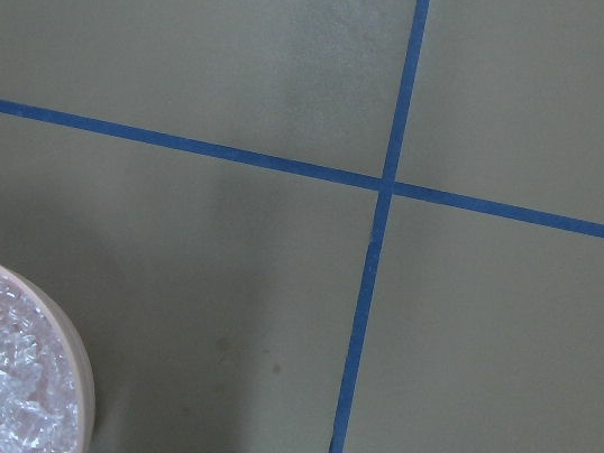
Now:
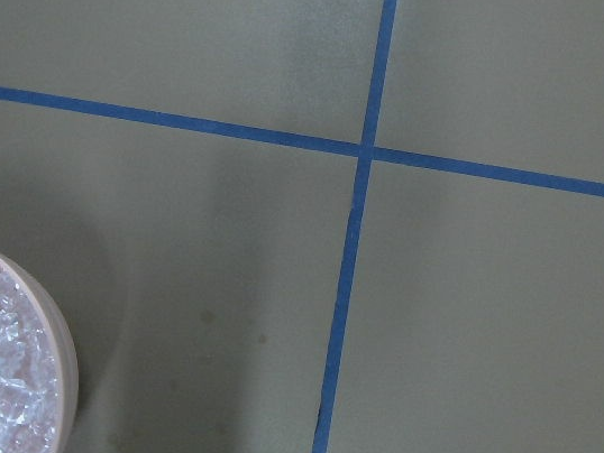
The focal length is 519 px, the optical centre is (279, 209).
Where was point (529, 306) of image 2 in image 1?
[543, 348]
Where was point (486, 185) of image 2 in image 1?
[505, 225]
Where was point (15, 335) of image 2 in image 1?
[32, 357]
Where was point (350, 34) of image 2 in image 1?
[376, 68]
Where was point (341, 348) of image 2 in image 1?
[355, 381]
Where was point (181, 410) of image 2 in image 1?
[193, 438]
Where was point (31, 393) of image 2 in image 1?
[47, 417]
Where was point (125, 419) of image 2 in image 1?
[136, 444]
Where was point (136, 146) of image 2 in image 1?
[158, 170]
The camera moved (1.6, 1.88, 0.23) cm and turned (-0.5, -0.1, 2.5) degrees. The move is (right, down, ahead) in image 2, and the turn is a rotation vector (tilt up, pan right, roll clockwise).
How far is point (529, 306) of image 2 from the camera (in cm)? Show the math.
Same point in image 1: (543, 348)
Lens distortion: small
Without the rotation = (543, 348) rotated by (0.5, 0.1, -2.5) degrees = (549, 332)
Shift in y = 332 - 306 = 26 px
Pixels from centre = 332 - 209 = 123 px
Depth = (focal length · move down - pixels from centre · move ahead) / shift = (519 · 1.88 - 123 · 0.23) / 26 = (975.72 - 28.29) / 26 = 947.43 / 26 = 36.4 cm
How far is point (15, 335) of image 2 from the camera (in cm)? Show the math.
Same point in image 1: (32, 357)
Lens distortion: small
Without the rotation = (32, 357) rotated by (0.5, 0.1, -2.5) degrees = (40, 363)
Shift in y = 363 - 335 = 28 px
Pixels from centre = 363 - 209 = 154 px
Depth = (focal length · move down - pixels from centre · move ahead) / shift = (519 · 1.88 - 154 · 0.23) / 28 = (975.72 - 35.42) / 28 = 940.3 / 28 = 33.6 cm
